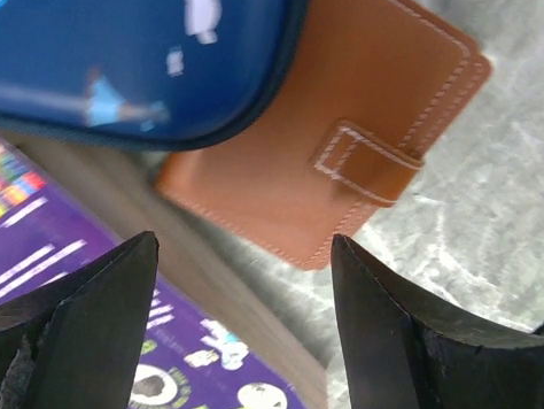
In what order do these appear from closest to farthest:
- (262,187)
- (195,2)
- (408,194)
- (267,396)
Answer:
(195,2) < (262,187) < (408,194) < (267,396)

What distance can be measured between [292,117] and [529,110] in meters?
0.090

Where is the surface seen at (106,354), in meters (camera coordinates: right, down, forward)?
(-0.037, 0.034, 0.101)

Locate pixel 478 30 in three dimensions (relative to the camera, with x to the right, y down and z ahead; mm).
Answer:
(70, -59, 153)

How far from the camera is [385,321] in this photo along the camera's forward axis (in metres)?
0.086

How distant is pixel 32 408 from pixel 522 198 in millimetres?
184

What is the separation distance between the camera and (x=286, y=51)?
4.84 inches

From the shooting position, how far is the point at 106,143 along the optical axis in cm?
13.3

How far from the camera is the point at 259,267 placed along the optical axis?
20.8 centimetres

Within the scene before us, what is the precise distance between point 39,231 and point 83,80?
7.2 cm

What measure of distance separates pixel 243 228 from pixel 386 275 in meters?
0.079

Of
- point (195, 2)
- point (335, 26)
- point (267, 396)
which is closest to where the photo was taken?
point (195, 2)

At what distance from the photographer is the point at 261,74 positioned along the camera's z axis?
0.410ft

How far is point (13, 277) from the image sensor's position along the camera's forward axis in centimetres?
18.4

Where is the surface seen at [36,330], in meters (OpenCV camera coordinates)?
(-0.038, 0.020, 0.073)

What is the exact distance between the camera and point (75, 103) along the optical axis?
0.126 m

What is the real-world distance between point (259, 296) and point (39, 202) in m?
0.107

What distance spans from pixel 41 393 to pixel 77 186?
99mm

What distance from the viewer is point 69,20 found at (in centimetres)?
11.5

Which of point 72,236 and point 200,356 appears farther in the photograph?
point 200,356

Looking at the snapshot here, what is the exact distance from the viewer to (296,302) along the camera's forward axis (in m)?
0.217

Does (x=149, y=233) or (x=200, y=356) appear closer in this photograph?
(x=149, y=233)
